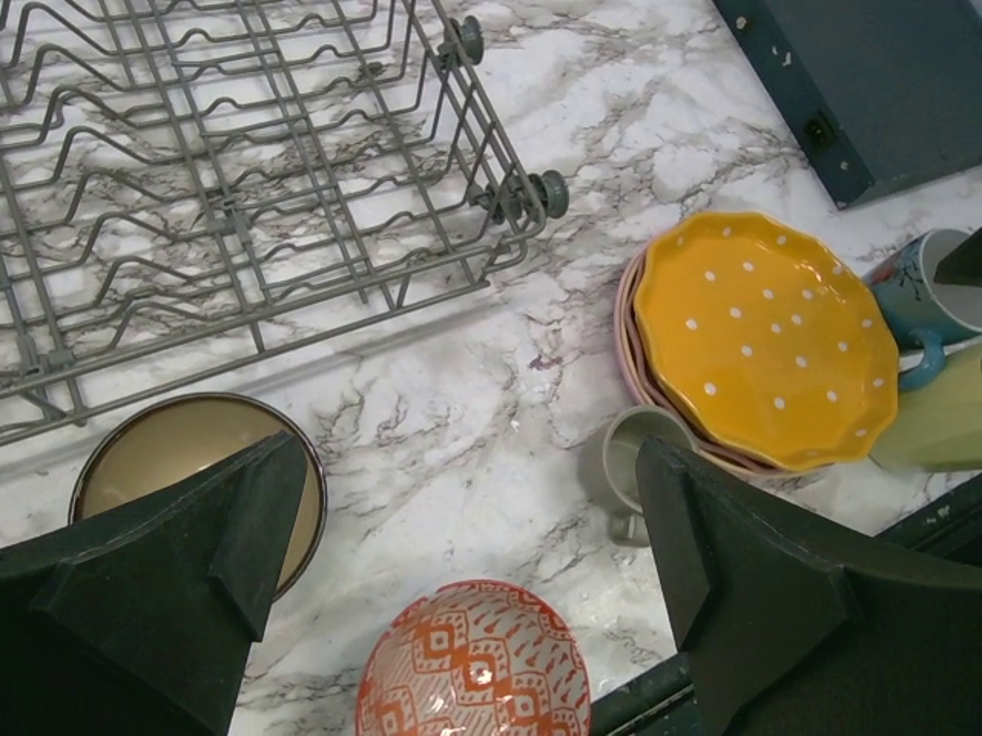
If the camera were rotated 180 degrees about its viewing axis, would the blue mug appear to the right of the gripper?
no
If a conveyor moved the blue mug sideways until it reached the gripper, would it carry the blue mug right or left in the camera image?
left
